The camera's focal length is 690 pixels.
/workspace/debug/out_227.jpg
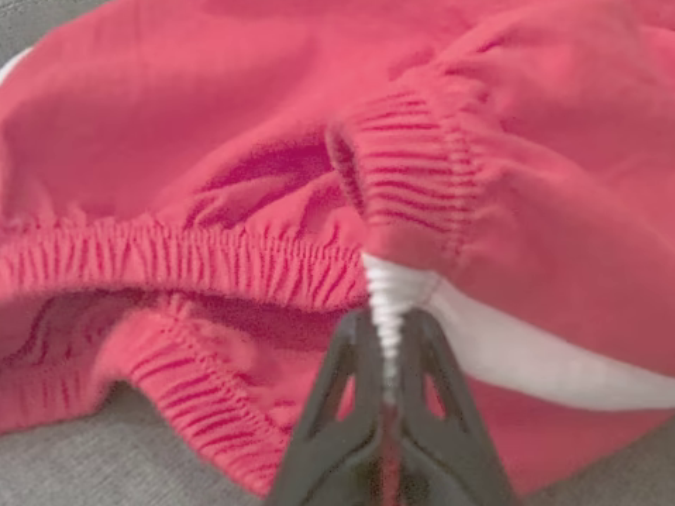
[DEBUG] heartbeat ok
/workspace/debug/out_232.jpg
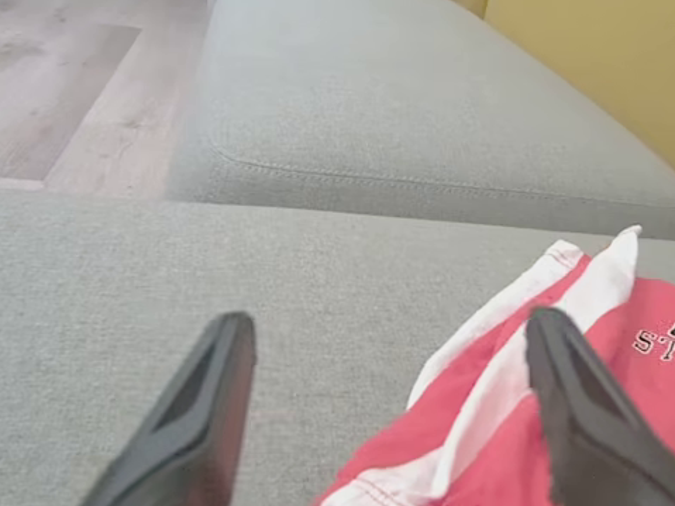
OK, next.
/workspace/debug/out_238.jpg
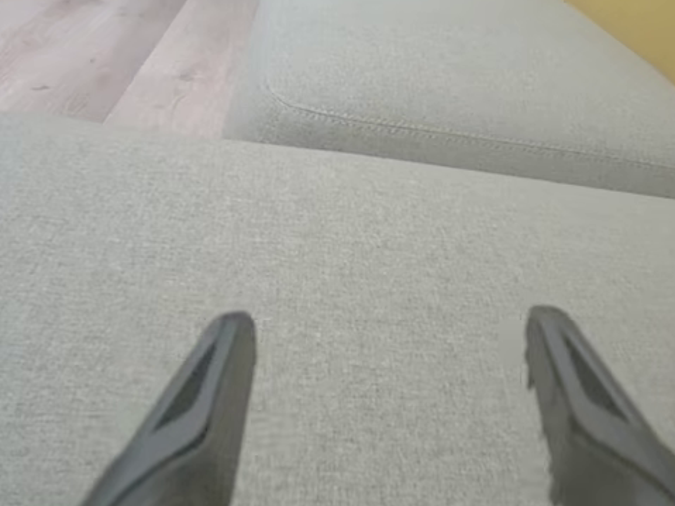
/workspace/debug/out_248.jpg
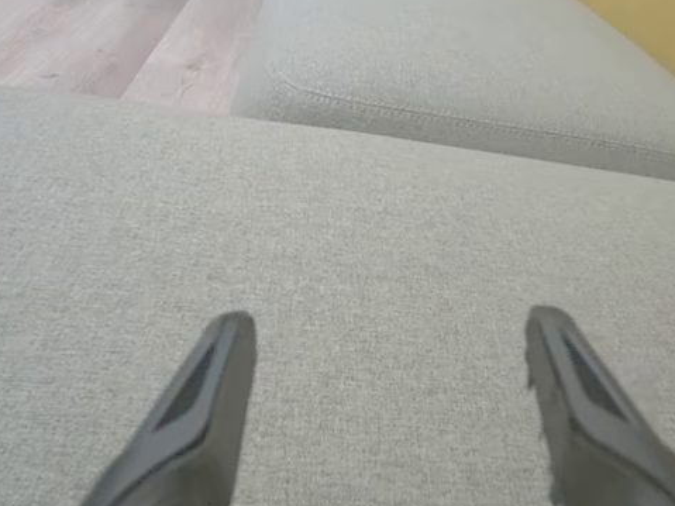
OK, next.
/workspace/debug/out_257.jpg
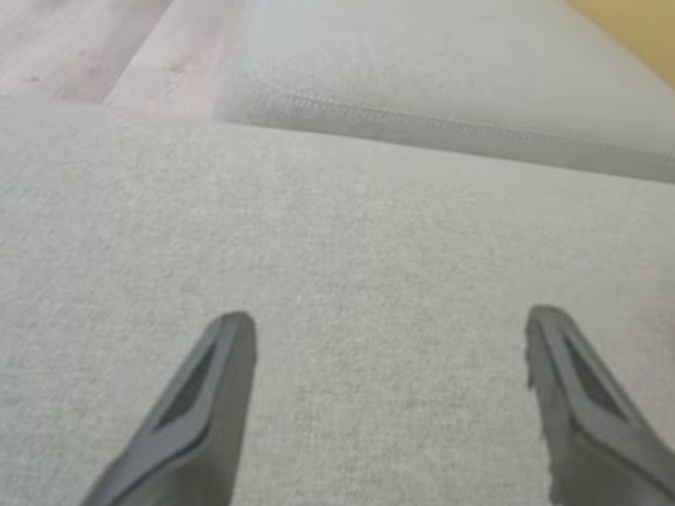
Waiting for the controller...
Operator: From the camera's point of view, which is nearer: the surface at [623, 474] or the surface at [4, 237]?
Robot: The surface at [623, 474], I think.
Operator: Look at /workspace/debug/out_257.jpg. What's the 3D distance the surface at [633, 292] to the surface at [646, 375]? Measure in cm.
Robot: About 6.3 cm apart.
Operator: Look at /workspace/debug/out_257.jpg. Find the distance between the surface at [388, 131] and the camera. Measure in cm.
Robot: Around 64.6 cm.
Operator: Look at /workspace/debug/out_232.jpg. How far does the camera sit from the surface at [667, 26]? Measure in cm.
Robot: 88.6 cm, roughly.
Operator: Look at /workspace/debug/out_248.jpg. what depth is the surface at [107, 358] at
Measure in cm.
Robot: Estimated at 25.3 cm.
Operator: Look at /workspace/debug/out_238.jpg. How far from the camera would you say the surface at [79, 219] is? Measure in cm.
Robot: It's 34.0 cm away.
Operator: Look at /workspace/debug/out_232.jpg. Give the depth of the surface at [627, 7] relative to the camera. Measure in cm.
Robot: About 99.1 cm.
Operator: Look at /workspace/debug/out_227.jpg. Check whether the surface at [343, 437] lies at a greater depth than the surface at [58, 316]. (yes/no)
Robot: No.
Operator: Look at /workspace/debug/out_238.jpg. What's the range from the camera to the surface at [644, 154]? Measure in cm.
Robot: 65.9 cm, roughly.
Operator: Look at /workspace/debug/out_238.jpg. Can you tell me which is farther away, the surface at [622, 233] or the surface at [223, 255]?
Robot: The surface at [622, 233] is more distant.
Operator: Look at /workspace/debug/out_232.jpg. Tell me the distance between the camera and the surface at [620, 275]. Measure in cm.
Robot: About 34.5 cm.
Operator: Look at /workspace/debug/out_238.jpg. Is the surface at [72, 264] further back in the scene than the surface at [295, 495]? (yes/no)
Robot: Yes.
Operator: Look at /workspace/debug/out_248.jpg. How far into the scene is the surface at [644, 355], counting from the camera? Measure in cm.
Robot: About 29.1 cm.
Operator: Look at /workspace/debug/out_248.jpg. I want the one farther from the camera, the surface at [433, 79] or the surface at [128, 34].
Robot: It would be the surface at [128, 34].
